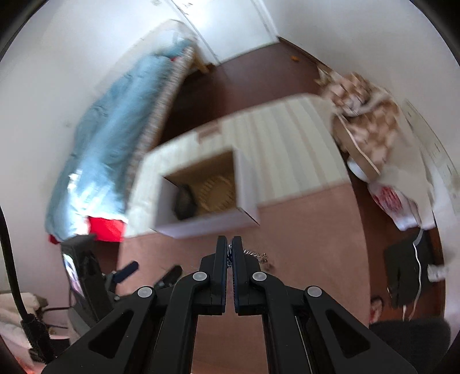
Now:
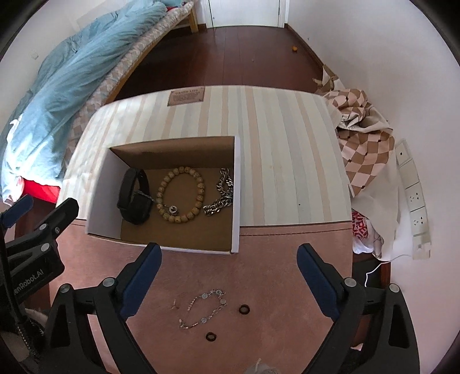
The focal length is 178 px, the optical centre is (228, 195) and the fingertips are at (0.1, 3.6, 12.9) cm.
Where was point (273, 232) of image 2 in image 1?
[282, 203]
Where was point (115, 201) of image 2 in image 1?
[171, 210]
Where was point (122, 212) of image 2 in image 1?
[176, 215]
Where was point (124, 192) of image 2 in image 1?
[176, 202]
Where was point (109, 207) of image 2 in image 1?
[167, 217]
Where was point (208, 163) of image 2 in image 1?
[230, 170]
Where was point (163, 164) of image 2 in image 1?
[201, 178]
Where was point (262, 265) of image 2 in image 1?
[277, 228]
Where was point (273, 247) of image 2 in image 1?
[284, 214]
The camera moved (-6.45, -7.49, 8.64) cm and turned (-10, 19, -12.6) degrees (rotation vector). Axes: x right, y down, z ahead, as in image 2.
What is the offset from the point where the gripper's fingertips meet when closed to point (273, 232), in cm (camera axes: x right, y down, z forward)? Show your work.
Same point in image 1: (282, 203)
Lens distortion: small
Without the rotation = (282, 203) rotated by (10, -19, 12.6) degrees = (222, 177)
Disparity in y = 177 - 232 = -55 px
Pixels from centre = 177 - 195 = -18 px
Depth = (focal length * move down - pixels from centre * move ahead) / disparity = (178 * (-7.49) - (-18) * 8.64) / (-55) = (-1333.22 - (-155.52)) / (-55) = -1177.7 / (-55) = 21.4 cm
Right of the camera: about 5.6 cm
Down from the camera: about 4.6 cm
From the fingertips = (right, down, depth) - fingertips = (5.6, 4.6, 21.4) - (0.1, 3.6, 12.9) = (5.5, 1.0, 8.5) cm
Between the fingers? no
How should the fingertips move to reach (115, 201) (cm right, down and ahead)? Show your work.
Same point in image 1: (171, 210)
Lens distortion: significant, but it mostly cancels in the depth
Without the rotation = (171, 210) rotated by (10, -19, 12.6) degrees = (96, 156)
Disparity in y = 156 - 201 = -45 px
Pixels from centre = 156 - 195 = -39 px
Depth = (focal length * move down - pixels from centre * move ahead) / disparity = (178 * (-7.49) - (-39) * 8.64) / (-45) = (-1333.22 - (-336.96)) / (-45) = -996.26 / (-45) = 22.1 cm
Right of the camera: about -16.5 cm
Down from the camera: about 0.8 cm
From the fingertips = (right, down, depth) - fingertips = (-16.5, 0.8, 22.1) - (0.1, 3.6, 12.9) = (-16.6, -2.8, 9.2) cm
Between the fingers? no
